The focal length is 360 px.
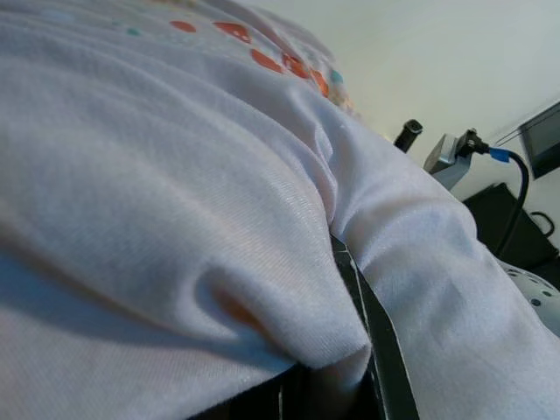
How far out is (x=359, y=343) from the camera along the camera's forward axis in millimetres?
62

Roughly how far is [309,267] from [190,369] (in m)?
0.03

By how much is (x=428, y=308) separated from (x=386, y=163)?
0.193 feet

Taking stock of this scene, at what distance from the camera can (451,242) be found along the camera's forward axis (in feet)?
0.40

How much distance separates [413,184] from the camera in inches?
5.51

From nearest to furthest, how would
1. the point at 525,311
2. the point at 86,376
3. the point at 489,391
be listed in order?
1. the point at 86,376
2. the point at 489,391
3. the point at 525,311

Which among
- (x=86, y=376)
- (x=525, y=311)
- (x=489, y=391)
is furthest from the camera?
(x=525, y=311)

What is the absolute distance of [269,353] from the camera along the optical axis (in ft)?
0.20

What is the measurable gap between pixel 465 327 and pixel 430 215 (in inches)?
1.68

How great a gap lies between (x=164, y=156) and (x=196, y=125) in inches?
0.45

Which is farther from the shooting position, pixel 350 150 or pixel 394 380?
pixel 350 150

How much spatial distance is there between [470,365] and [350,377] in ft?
0.14

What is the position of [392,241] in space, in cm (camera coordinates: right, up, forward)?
(3.4, -1.0, 11.2)

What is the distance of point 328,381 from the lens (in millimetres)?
61

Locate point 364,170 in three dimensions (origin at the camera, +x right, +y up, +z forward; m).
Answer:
(0.027, 0.014, 0.123)

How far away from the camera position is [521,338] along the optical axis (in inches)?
3.81

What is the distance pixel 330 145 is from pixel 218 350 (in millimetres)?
83

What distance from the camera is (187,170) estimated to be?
2.43 inches

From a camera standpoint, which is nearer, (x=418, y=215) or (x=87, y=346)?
(x=87, y=346)

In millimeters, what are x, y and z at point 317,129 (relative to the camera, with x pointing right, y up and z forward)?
(11, 27, 120)

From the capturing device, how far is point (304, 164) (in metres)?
0.10

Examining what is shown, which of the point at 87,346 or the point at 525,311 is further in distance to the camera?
the point at 525,311

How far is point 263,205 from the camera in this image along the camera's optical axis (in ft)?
0.21
